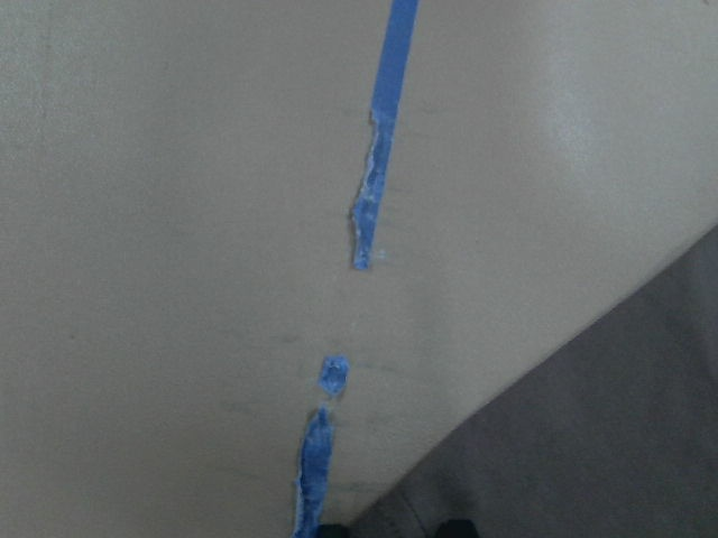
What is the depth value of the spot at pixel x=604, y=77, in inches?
7.9
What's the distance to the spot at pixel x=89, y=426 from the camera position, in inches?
6.1
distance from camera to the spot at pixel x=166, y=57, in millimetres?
189
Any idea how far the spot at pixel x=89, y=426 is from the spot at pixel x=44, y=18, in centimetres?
14.7
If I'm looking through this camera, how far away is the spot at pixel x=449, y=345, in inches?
6.6
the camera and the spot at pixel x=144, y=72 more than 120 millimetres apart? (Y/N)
Y
